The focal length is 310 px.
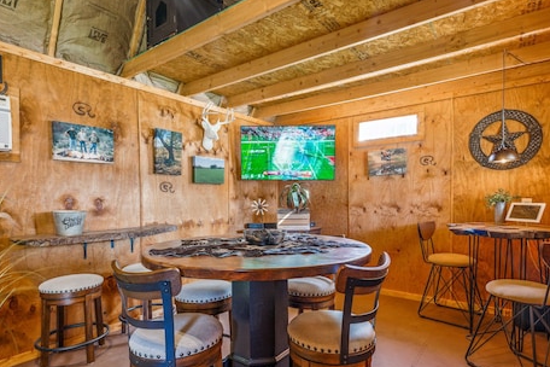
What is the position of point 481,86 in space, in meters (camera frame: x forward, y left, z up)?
(3.43, -2.26, 1.04)

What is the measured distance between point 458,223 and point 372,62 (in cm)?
194

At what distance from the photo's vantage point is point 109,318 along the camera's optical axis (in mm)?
2957

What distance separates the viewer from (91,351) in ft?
7.73

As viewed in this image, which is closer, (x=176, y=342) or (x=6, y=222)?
(x=176, y=342)

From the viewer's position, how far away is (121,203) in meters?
3.13

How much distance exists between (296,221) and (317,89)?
5.72 feet

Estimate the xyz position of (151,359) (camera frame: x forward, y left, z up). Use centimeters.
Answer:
(124, 50, -72)

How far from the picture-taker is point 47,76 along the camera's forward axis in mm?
2691

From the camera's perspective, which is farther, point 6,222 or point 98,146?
point 98,146

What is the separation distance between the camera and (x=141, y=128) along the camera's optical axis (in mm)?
3367

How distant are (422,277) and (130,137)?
12.1 feet

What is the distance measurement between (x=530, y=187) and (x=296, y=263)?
3044 mm

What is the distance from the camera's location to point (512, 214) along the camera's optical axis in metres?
3.03

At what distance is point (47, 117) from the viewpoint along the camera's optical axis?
2.68 meters

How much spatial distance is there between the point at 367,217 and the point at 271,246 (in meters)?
2.61

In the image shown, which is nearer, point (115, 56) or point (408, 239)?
point (115, 56)

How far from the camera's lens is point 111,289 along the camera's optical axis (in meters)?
2.97

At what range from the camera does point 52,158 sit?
2685 millimetres

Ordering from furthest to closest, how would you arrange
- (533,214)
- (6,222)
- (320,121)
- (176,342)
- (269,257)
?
(320,121)
(533,214)
(6,222)
(269,257)
(176,342)

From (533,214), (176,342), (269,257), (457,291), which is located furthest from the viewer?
(457,291)

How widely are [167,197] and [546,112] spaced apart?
4031 millimetres

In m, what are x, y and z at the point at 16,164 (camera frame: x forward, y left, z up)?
(2.49, 2.01, 0.13)
